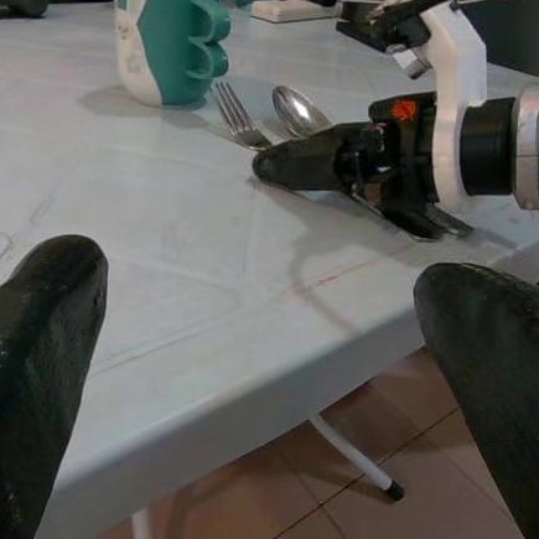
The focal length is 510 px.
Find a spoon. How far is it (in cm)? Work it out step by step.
Location: (299, 114)
Endpoints: (285, 124), (308, 101)
Apparent span = sqrt((308 - 285)^2 + (124 - 101)^2) = 33 px
Real span ≈ 2.5 cm
Distance from the camera = focal length * real span / apparent span = 510 * 2.5 / 33 = 38.6 cm
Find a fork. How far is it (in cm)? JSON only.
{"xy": [244, 133], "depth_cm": 35.9}
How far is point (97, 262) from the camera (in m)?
0.096
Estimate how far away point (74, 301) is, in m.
0.082
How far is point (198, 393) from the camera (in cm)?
16.9
